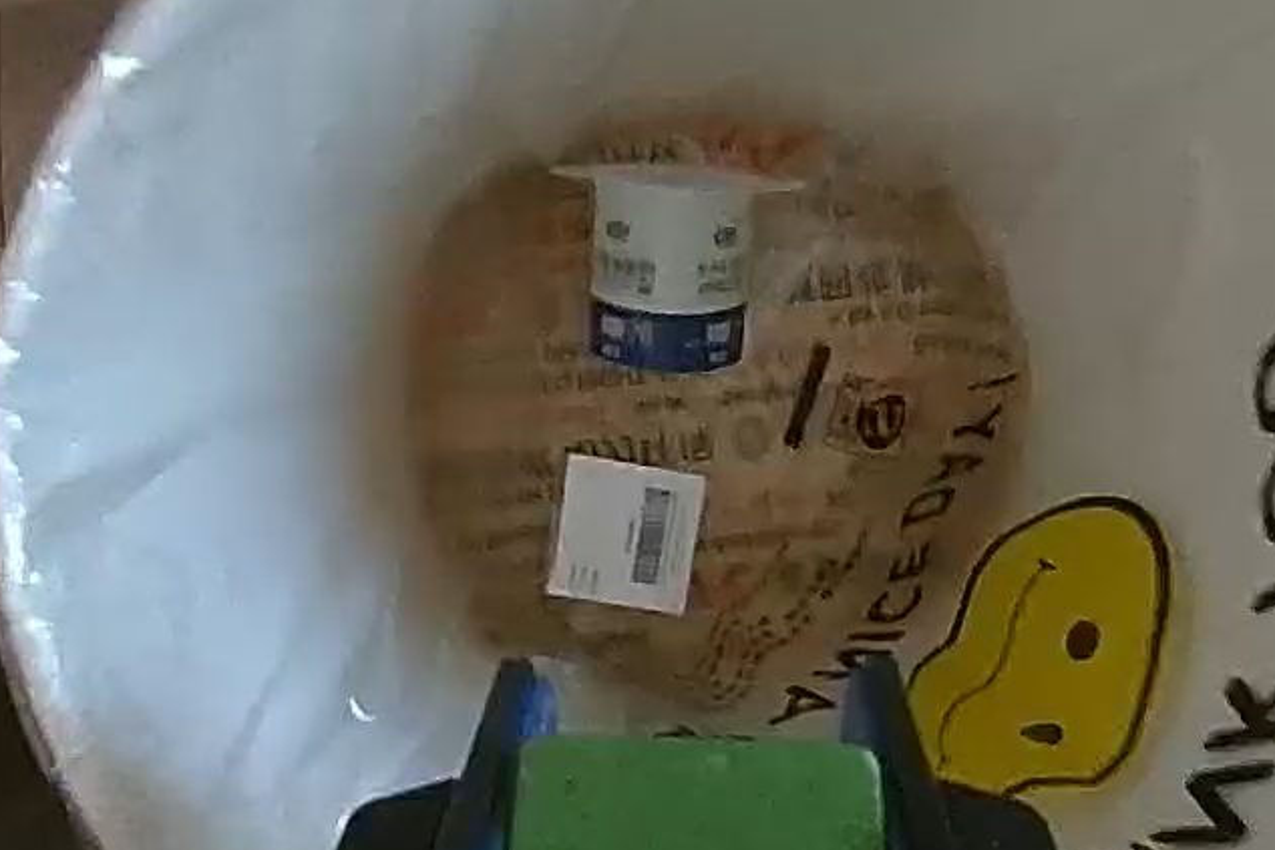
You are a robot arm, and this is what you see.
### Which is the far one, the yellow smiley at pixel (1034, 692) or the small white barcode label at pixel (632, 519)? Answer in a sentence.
From the camera's viewpoint, the farther of the yellow smiley at pixel (1034, 692) and the small white barcode label at pixel (632, 519) is the small white barcode label.

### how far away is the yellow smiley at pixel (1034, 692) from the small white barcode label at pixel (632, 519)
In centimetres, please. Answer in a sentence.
Measured in 3D, the distance from the small white barcode label at pixel (632, 519) to the yellow smiley at pixel (1034, 692) is 13.2 cm.

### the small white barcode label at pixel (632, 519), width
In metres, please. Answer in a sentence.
The real width of the small white barcode label at pixel (632, 519) is roughly 0.043 m.

